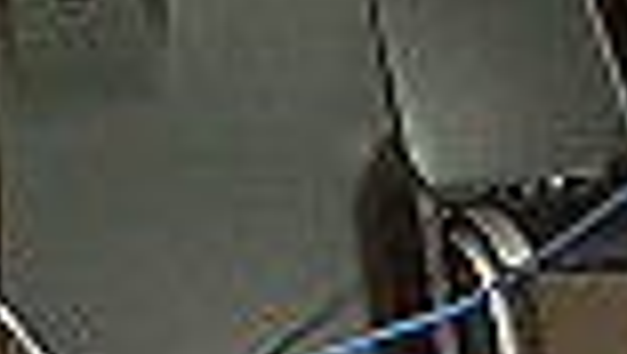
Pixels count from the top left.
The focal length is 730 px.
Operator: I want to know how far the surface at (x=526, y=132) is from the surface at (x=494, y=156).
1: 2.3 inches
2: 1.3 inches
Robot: 2
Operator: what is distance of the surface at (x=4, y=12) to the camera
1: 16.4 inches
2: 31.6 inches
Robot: 1
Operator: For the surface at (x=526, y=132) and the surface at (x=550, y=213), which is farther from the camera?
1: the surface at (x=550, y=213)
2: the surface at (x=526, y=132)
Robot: 2
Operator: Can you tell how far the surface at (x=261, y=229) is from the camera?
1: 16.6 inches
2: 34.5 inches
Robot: 1
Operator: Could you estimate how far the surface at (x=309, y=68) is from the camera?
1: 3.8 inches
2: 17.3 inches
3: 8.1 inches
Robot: 2
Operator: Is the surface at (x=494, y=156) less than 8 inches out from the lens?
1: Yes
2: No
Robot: 2
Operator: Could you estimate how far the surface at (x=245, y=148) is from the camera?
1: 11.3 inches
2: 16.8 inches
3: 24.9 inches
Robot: 2
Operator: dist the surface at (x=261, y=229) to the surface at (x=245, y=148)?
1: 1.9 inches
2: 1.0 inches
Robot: 1
